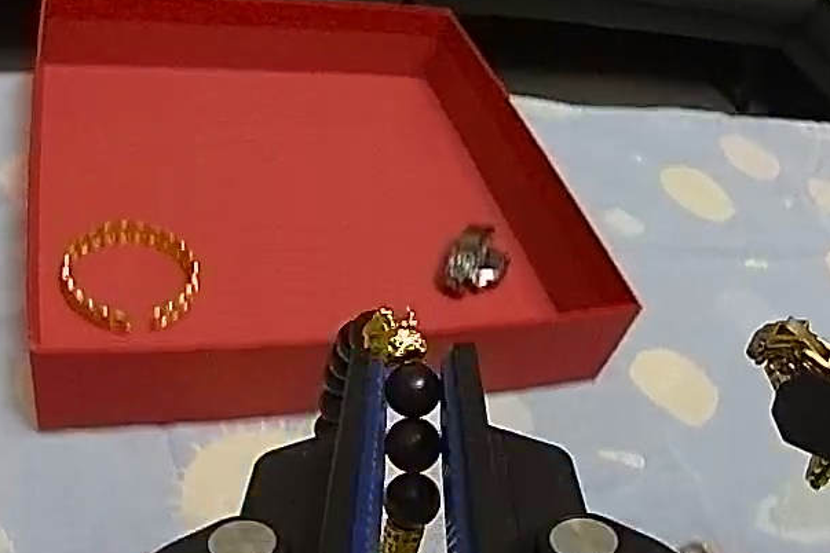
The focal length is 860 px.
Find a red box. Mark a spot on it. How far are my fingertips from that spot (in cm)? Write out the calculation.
Where the fingertips would meet: at (419, 389), depth: about 13.1 cm
Red box: at (313, 145), depth: about 45.1 cm
Ahead = object depth - fingertip depth = 45.1 - 13.1 = 32.0 cm
Right of the fingertips: about -5.7 cm
Down from the fingertips: about -4.6 cm
Distance = sqrt(ahead^2 + right^2 + down^2) = sqrt(32.0^2 + (-5.7)^2 + (-4.6)^2) = 32.8 cm
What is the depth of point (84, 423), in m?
0.278
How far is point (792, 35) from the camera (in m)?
1.339
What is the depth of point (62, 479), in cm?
26.4
